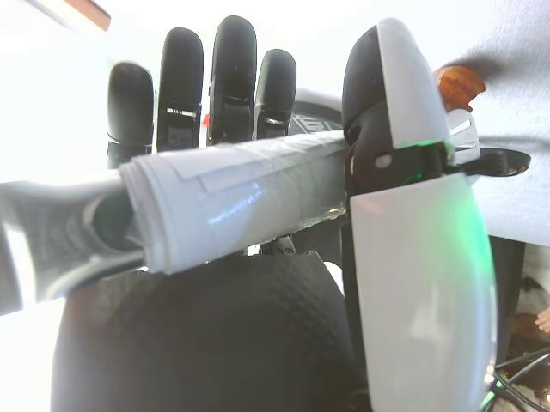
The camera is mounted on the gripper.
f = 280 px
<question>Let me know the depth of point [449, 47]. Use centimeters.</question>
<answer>15.7 cm</answer>
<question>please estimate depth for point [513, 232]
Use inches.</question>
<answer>18.7 in</answer>
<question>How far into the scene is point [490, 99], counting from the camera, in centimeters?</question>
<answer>18.7 cm</answer>
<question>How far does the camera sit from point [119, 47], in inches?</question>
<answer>11.0 in</answer>
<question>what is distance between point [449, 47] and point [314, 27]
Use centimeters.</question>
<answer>8.5 cm</answer>
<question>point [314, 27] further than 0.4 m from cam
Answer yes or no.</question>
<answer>no</answer>
